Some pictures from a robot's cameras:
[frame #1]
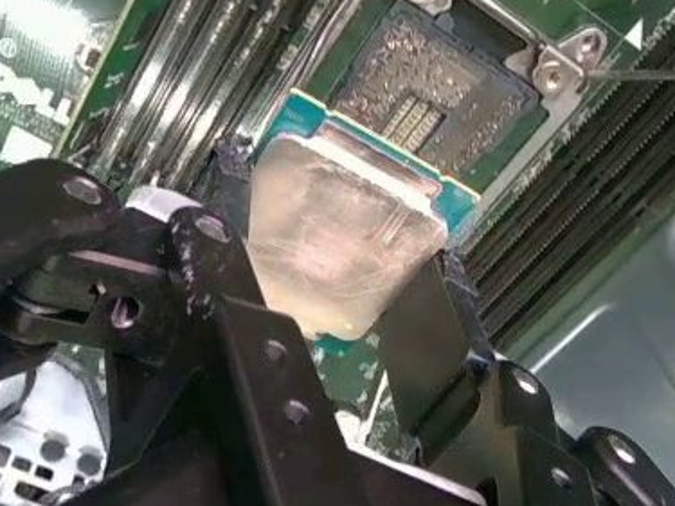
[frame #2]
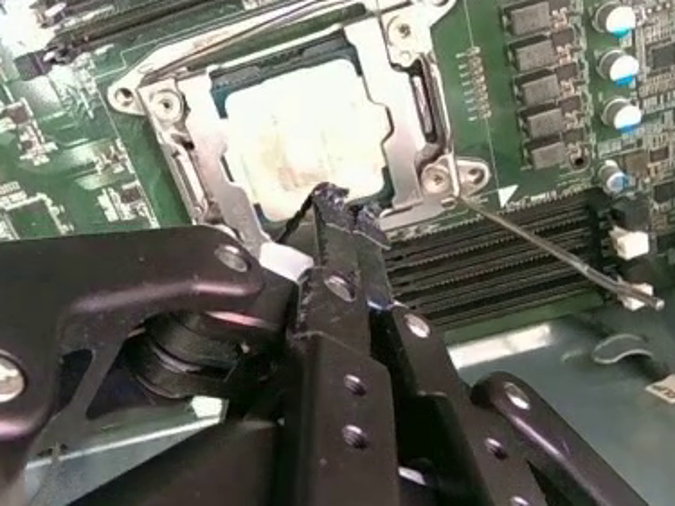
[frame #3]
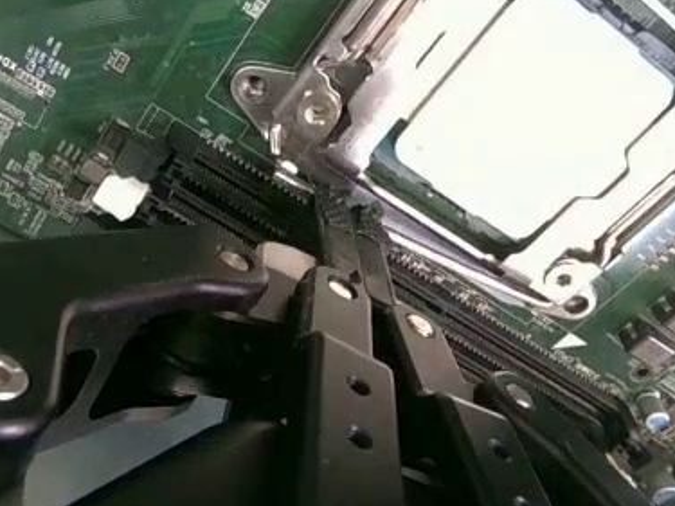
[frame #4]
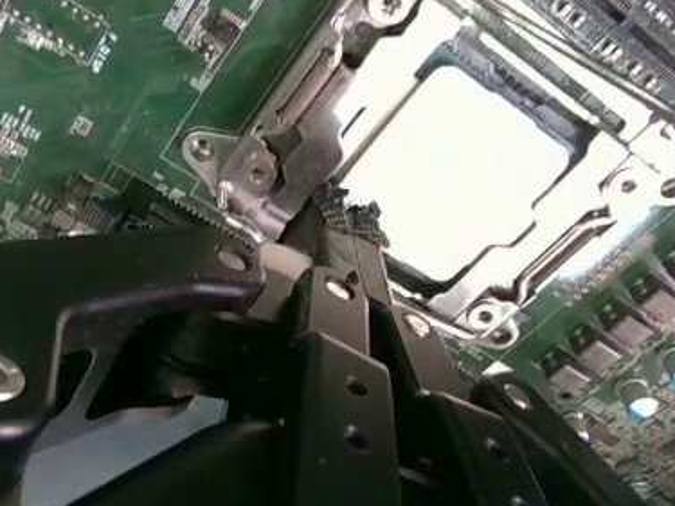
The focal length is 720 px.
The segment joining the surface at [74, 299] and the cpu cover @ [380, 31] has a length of 89 millimeters.
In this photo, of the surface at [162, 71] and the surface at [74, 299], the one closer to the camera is the surface at [74, 299].
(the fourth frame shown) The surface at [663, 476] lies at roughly 231 millimeters from the camera.
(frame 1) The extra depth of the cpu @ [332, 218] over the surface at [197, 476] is 74 millimeters.
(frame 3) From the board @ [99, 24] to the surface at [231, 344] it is 73 millimeters.
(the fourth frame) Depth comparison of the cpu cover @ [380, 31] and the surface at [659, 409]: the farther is the surface at [659, 409].
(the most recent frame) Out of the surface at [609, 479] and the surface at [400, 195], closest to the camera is the surface at [609, 479].
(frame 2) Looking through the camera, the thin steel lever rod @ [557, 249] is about 239 millimeters away.
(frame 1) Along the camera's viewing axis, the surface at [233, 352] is 82 millimeters out.
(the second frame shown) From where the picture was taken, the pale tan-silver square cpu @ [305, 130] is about 208 millimeters away.
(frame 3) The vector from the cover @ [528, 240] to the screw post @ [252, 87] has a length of 69 millimeters.
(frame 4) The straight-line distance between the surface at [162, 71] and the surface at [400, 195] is 59 millimeters.
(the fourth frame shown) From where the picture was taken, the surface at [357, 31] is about 146 millimeters away.
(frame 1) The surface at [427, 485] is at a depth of 90 millimeters.
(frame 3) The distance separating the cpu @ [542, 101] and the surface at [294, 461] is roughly 95 millimeters.
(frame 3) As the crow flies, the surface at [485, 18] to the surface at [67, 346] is 95 millimeters.
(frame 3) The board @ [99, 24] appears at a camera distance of 138 millimeters.
